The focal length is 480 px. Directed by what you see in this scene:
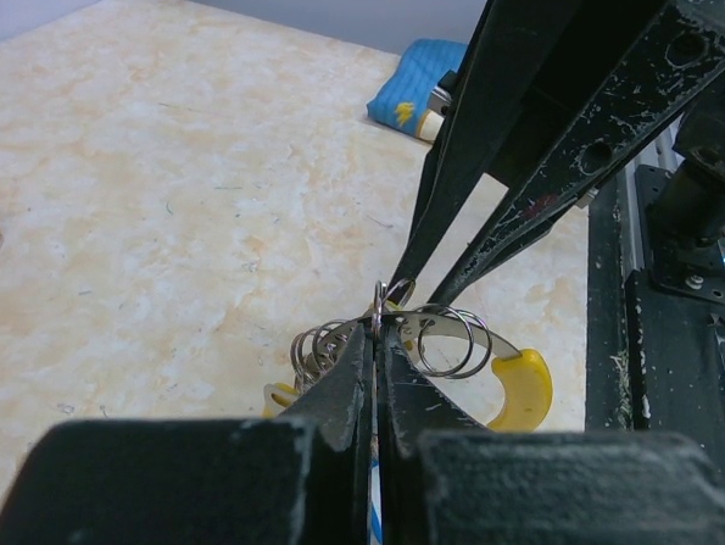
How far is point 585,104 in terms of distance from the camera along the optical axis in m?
0.13

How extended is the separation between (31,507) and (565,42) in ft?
0.48

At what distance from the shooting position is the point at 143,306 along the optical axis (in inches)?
13.43

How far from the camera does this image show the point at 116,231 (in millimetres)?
388

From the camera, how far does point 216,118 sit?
20.30 inches

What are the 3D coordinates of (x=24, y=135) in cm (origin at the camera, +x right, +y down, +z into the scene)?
(-32.2, -13.0, 45.9)

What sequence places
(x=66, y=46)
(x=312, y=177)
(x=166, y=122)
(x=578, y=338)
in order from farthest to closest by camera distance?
(x=66, y=46)
(x=166, y=122)
(x=312, y=177)
(x=578, y=338)

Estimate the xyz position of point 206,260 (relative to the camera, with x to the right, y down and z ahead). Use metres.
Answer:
(-0.123, -0.010, 0.378)

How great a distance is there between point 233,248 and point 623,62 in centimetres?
32.1

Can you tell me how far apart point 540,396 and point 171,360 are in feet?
0.79

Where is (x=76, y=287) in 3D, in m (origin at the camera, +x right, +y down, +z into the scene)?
(-0.207, 0.011, 0.347)

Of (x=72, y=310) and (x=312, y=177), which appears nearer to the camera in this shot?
(x=72, y=310)

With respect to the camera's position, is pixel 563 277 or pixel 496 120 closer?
pixel 496 120

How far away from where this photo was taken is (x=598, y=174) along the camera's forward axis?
13.9 cm

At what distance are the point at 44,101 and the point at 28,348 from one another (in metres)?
0.32

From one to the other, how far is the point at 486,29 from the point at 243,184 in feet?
1.14

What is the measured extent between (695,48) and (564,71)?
3.0 cm

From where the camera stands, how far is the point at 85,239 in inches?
14.88

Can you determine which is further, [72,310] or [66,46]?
[66,46]

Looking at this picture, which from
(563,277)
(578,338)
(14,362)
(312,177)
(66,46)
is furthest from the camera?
(66,46)

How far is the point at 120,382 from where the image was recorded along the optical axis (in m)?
0.30

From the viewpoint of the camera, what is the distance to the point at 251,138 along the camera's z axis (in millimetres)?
498

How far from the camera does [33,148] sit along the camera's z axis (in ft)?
1.47
